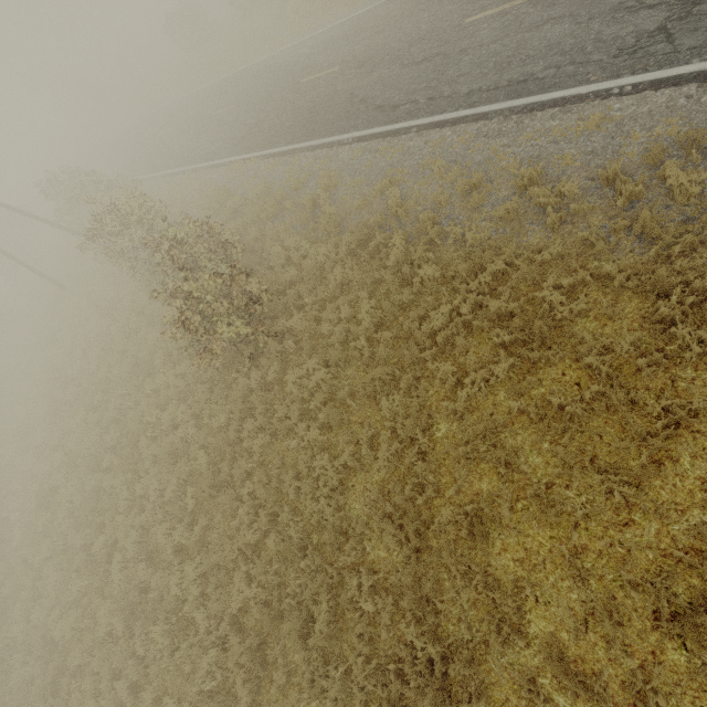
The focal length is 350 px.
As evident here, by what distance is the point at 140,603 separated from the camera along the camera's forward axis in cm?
886

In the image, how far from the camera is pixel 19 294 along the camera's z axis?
26.7 m

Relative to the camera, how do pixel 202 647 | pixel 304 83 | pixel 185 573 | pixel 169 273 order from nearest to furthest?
pixel 202 647
pixel 185 573
pixel 169 273
pixel 304 83

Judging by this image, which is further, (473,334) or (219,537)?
(219,537)

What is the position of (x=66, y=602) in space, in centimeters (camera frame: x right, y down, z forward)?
(-846, 736, 1044)

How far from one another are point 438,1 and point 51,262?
28.7 m

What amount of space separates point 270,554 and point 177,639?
2703 mm

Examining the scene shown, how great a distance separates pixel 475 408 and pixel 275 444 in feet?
15.8

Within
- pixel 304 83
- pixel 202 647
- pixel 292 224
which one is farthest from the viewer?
pixel 304 83

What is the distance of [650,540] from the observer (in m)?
4.64

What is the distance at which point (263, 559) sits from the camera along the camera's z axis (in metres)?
7.25

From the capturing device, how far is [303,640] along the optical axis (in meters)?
6.12

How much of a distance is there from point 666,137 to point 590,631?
8129 mm

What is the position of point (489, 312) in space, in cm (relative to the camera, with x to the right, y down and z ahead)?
(262, -80, 680)

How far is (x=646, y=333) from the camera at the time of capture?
555 centimetres

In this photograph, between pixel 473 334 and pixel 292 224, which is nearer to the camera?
pixel 473 334

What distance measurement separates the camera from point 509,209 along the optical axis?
7.07 m

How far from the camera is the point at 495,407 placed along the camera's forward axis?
630 centimetres

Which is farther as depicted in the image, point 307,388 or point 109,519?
point 109,519

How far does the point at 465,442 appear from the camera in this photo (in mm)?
6176

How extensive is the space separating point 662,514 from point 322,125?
14.1 meters
